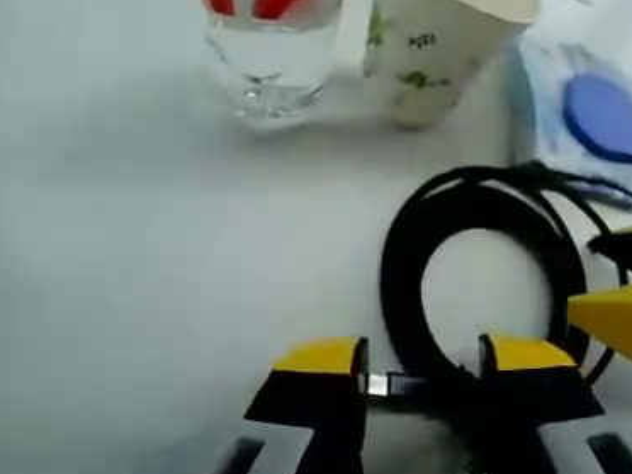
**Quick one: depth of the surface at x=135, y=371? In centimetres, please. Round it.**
12

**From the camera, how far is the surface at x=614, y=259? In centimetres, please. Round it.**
13

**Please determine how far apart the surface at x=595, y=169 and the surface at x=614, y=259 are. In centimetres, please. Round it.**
6

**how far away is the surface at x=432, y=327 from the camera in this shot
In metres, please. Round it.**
0.14

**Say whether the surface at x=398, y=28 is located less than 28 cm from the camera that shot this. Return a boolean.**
True

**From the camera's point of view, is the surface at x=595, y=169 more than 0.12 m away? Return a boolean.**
True

